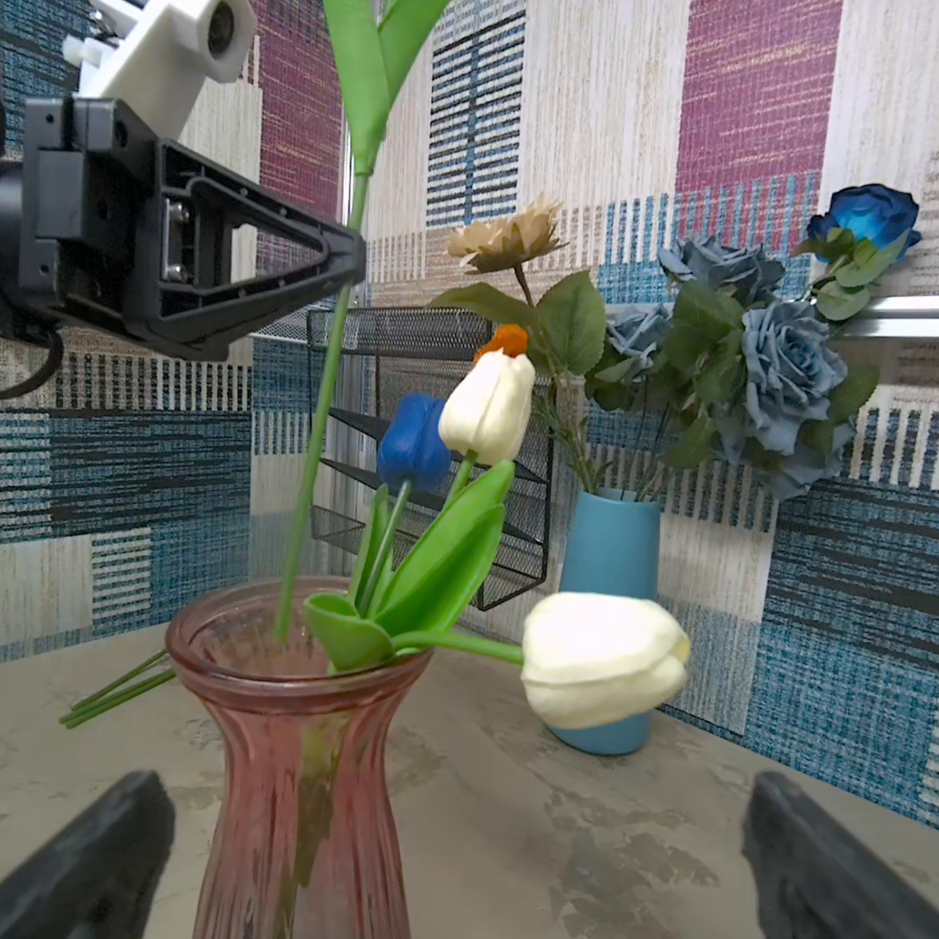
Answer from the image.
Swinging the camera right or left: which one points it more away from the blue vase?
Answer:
Left.
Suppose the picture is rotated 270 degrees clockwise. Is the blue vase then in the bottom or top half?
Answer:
Top.
